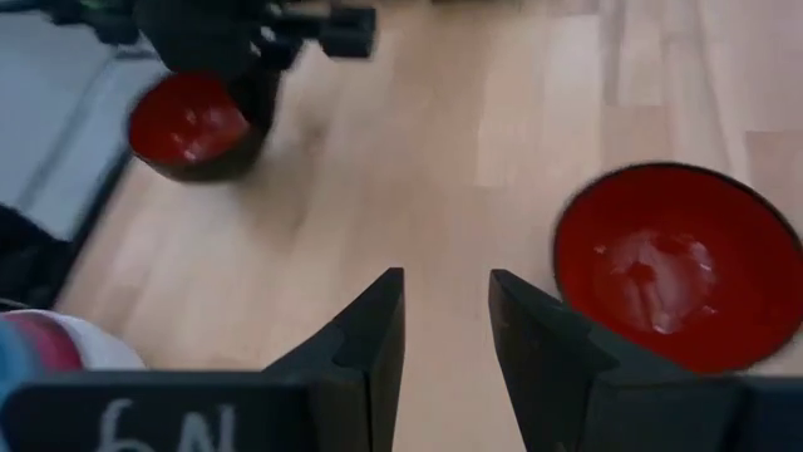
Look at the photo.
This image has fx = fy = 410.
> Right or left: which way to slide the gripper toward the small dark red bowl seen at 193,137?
left
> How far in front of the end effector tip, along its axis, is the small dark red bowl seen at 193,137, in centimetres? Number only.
28.5
